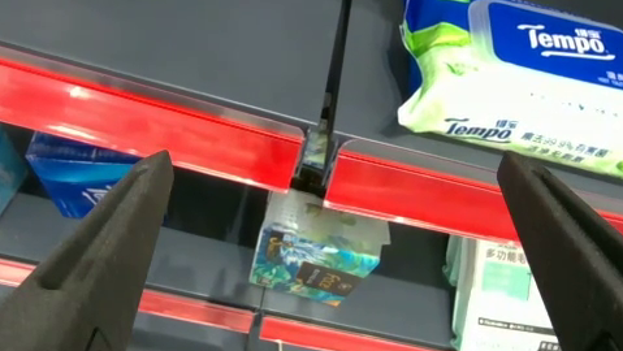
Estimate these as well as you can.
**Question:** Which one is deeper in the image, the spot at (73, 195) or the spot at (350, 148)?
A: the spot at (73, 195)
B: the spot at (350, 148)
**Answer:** A

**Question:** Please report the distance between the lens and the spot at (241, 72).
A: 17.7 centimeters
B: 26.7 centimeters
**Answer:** B

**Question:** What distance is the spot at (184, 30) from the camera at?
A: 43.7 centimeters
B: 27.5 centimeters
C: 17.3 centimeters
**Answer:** B

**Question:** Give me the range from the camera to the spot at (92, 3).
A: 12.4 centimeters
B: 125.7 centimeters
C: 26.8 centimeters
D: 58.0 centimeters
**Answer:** C

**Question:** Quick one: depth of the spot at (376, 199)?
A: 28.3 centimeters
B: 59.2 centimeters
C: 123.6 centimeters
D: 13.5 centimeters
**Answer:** A

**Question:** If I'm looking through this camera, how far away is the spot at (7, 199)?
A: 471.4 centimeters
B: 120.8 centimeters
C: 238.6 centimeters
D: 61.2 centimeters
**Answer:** D

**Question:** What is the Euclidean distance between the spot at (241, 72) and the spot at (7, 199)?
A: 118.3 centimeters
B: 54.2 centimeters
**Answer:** B

